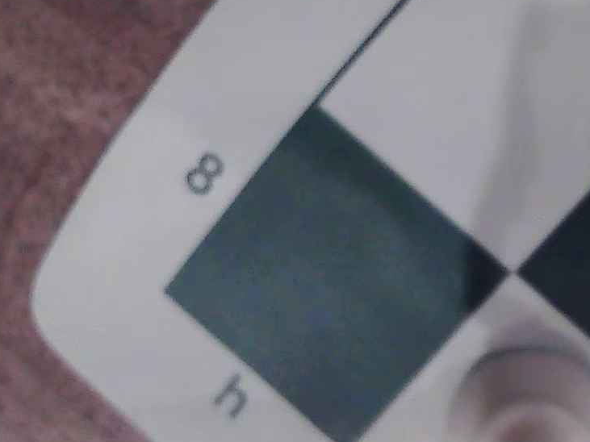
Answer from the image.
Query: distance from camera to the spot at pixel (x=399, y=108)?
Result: It's roughly 136 millimeters from the lens.
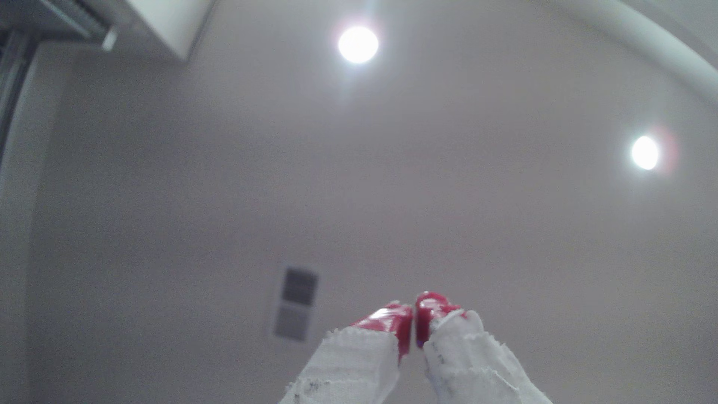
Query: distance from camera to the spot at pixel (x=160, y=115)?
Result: It's roughly 1639 millimeters from the lens.
